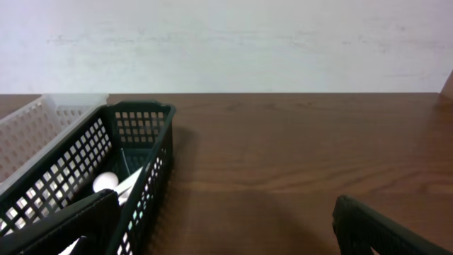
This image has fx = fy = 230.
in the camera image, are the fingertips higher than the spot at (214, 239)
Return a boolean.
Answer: true
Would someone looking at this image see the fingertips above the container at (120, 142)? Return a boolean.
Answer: false
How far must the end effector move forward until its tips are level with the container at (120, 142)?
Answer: 27.8 cm
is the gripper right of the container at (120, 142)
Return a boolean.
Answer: true
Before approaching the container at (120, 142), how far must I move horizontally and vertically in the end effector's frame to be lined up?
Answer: left by 18.2 cm / down by 11.8 cm
